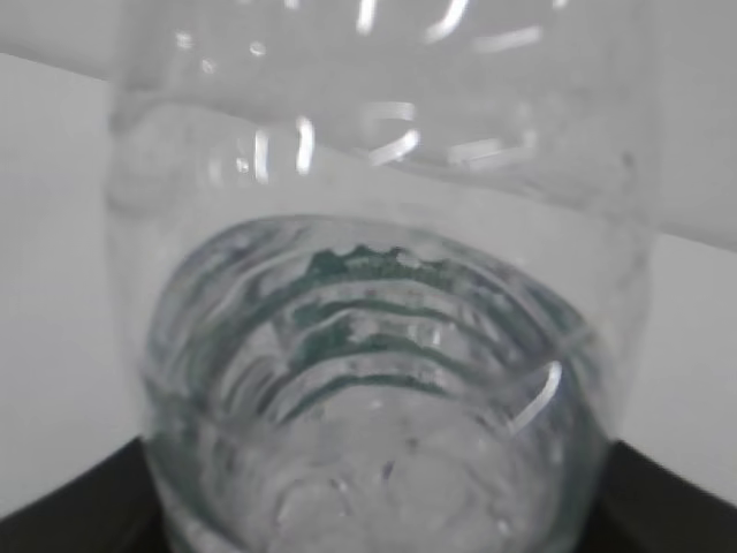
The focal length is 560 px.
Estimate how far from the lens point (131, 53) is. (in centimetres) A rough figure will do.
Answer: About 48 centimeters
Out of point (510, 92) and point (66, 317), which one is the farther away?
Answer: Point (510, 92)
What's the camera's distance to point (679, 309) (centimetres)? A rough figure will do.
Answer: About 35 centimeters
